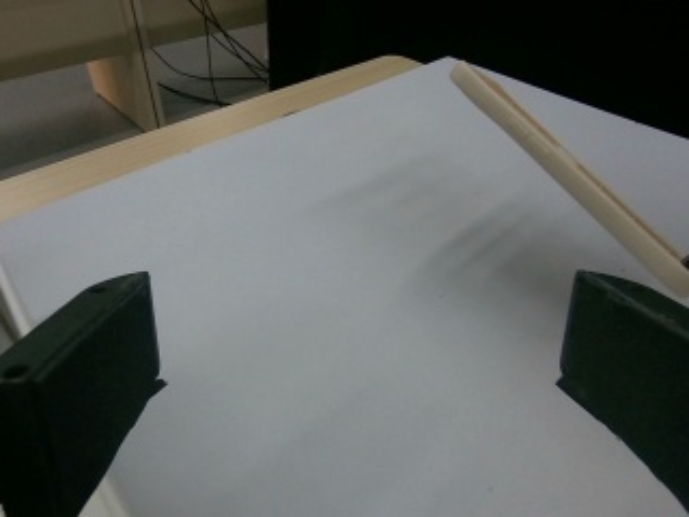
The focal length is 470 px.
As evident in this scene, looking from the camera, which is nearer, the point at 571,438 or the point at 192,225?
the point at 571,438

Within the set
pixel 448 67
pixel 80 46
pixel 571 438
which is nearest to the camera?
pixel 571 438

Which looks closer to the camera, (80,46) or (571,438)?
(571,438)

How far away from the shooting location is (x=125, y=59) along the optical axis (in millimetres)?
1593

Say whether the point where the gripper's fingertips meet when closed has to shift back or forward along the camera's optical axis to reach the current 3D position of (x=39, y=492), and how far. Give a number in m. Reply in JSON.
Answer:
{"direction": "back", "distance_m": 0.053}

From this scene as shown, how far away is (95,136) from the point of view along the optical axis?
5.715 ft

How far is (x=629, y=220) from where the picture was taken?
0.24 meters

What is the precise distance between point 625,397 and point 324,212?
29.9 centimetres

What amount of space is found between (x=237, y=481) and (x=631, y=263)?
30.4cm

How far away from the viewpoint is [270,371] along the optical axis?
258 mm

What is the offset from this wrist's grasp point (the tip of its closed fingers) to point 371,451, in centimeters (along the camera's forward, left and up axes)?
(11.5, -0.9, -8.7)

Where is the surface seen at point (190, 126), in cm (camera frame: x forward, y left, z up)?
(50.5, 17.0, 14.6)

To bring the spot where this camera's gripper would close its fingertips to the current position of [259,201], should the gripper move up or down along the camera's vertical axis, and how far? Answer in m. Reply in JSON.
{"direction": "up", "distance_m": 0.054}

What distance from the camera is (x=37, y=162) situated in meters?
1.60

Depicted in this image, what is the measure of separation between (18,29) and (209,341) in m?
1.50

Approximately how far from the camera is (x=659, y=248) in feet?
0.77

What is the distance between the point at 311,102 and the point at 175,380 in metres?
0.41

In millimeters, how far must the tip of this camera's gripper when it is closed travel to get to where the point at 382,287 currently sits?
199

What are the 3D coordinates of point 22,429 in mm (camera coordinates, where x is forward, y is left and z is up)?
(59, 42, -22)

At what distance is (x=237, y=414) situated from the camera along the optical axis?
23.7cm

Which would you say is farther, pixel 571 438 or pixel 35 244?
pixel 35 244

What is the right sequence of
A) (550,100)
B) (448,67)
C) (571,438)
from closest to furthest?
(571,438)
(550,100)
(448,67)

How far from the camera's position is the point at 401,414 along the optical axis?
245 mm

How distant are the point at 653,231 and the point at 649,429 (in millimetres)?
194

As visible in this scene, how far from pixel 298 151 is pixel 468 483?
31.4 centimetres

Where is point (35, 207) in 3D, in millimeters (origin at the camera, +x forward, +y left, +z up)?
(387, 266, 44)

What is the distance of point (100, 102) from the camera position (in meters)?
1.96
